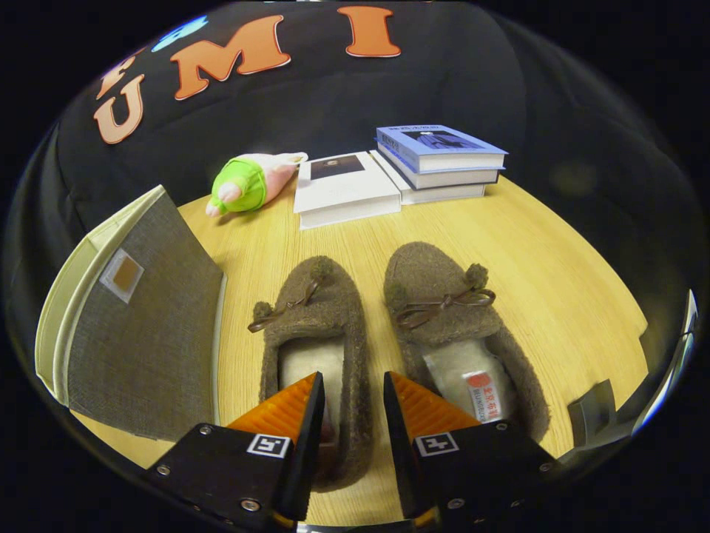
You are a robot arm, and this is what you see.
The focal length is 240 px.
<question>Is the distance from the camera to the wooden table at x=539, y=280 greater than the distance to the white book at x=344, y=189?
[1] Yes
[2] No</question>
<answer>[2] No</answer>
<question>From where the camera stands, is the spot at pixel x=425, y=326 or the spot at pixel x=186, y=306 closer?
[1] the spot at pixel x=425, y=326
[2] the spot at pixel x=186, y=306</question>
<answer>[1] the spot at pixel x=425, y=326</answer>
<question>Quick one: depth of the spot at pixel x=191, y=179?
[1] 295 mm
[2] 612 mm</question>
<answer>[2] 612 mm</answer>
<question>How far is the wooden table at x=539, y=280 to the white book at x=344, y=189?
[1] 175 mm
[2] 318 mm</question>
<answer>[2] 318 mm</answer>
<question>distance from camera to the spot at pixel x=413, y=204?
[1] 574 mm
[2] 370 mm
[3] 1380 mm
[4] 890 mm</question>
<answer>[2] 370 mm</answer>
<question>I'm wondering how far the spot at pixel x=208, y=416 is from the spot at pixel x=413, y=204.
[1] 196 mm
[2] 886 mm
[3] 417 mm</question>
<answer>[3] 417 mm</answer>
